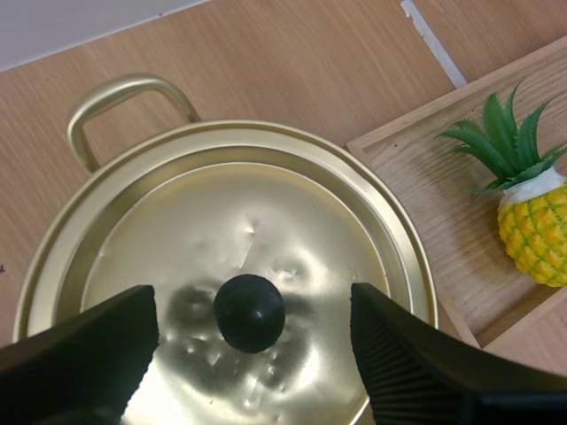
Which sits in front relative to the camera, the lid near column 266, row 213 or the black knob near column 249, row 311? black knob
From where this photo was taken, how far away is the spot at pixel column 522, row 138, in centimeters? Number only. 20.4
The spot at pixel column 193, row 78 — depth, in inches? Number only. 9.5
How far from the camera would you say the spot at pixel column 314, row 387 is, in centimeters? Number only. 14.2
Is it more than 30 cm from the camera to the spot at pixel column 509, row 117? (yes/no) no
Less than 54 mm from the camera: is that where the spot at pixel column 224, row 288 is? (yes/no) no
